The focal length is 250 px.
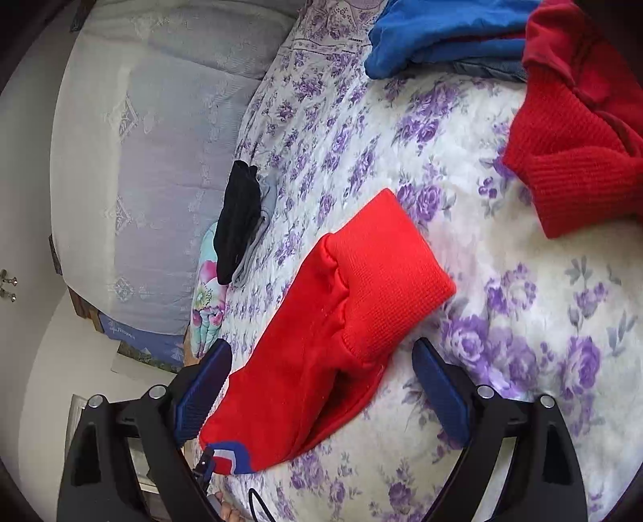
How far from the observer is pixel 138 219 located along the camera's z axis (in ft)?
2.762

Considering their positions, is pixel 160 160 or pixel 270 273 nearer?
pixel 270 273

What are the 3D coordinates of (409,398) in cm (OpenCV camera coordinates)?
(4.1, 6.0, 10.4)

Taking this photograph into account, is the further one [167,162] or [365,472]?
[167,162]

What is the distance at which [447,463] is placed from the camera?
70 mm

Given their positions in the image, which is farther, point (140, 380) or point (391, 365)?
point (140, 380)

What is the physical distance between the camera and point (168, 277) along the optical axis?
1070mm

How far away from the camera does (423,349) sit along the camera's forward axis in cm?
9.5

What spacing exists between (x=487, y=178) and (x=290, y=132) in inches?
22.98

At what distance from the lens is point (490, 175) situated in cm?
8.6

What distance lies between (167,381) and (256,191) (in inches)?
76.76

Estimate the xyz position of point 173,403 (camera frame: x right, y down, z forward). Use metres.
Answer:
(-0.051, 0.044, 0.064)

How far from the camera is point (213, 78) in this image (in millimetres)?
527

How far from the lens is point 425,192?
124 mm

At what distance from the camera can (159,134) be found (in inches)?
25.11

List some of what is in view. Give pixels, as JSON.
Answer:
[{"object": "ribbed cuff", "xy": [385, 272]}]

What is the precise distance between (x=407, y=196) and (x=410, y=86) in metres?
0.129

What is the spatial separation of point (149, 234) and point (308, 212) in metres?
0.963
